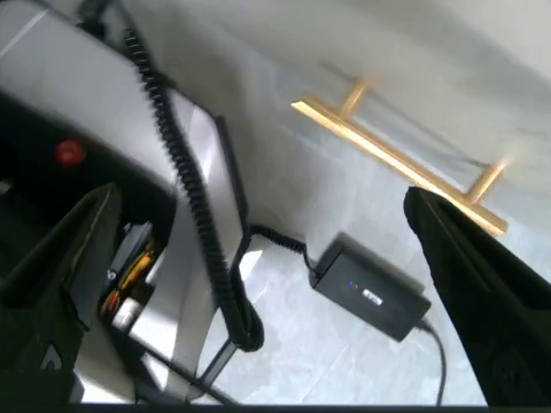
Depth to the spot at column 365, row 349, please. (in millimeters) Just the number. 795
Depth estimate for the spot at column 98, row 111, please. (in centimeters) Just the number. 40.1
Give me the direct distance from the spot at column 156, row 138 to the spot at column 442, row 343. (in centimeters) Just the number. 69.9
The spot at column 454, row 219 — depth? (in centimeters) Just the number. 10.7
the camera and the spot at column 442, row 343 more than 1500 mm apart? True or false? False.
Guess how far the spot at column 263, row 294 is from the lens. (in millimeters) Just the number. 754
